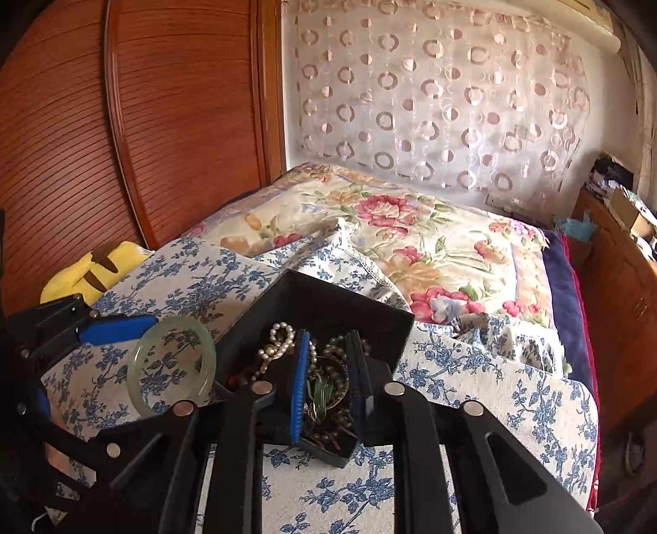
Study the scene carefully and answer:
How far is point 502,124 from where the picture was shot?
1.266 m

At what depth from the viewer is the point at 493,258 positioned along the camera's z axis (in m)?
0.809

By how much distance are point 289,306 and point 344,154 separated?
78.24 inches

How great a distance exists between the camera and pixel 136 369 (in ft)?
0.399

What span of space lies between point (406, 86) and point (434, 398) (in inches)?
75.61

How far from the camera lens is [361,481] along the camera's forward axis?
144 mm

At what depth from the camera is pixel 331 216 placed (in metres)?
1.010

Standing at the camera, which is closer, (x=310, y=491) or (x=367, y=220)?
(x=310, y=491)

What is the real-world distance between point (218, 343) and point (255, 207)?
838 millimetres

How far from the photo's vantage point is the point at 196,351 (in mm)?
234

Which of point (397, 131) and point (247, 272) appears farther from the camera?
point (397, 131)

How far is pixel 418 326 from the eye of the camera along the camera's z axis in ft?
0.846

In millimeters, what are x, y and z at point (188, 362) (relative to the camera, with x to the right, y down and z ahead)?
(-143, 96, 222)

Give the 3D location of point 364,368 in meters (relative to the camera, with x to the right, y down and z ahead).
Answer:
(0.013, 0.038, 0.091)

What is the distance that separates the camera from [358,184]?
1.248m

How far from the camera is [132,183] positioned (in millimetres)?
648

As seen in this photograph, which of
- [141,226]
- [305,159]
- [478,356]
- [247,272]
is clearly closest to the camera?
[478,356]

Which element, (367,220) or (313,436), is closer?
(313,436)

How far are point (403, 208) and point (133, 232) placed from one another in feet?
3.569

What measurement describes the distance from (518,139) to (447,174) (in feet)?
2.103

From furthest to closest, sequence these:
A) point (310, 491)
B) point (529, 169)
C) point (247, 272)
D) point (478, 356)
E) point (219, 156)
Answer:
point (529, 169), point (219, 156), point (247, 272), point (478, 356), point (310, 491)

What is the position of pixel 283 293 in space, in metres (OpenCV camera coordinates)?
(-0.043, 0.025, 0.243)
